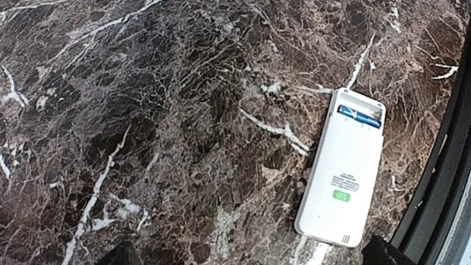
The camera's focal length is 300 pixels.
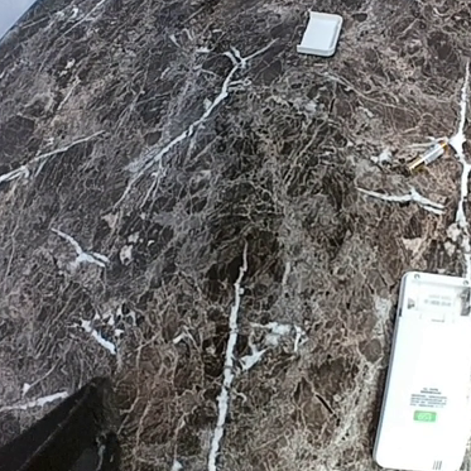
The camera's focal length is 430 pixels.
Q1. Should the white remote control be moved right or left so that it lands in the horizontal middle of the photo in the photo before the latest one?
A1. Left

